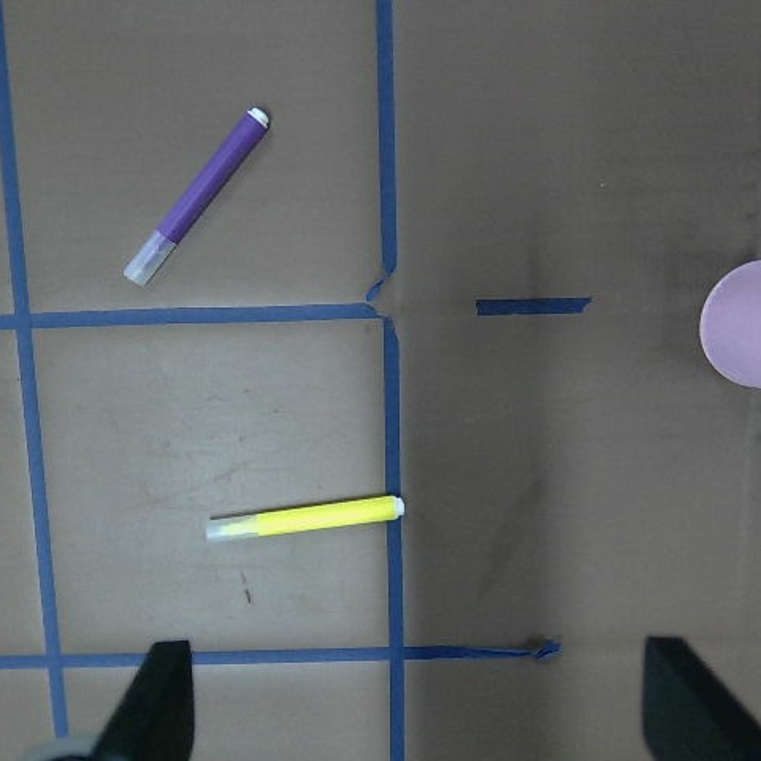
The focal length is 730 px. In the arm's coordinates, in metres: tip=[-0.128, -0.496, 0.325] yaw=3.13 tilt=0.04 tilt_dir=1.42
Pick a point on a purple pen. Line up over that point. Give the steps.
Purple pen: pixel (252, 126)
Spot straight below the gripper: (385, 397)
Offset right in the picture ≈ -0.080 m
Offset up in the picture ≈ 0.172 m
Picture right, in the arm's axes = (cos(yaw), sin(yaw)) = (cos(3.13), sin(3.13)) = (-1.000, 0.012)
Picture up, in the arm's axes = (-sin(yaw), cos(yaw)) = (-0.012, -1.000)
Move = offset right × picture right + offset up × picture up = -0.080 × (-1.000, 0.012) + 0.172 × (-0.012, -1.000) = (0.078, -0.173) m
Target = tip + move = (-0.128, -0.496) + (0.078, -0.173) = (-0.050, -0.669) m
Distance to move = √(0.078² + (-0.173)²) = 0.190 m
Lined up already (within 0.02 m)? 0.190 ≥ 0.02, so no
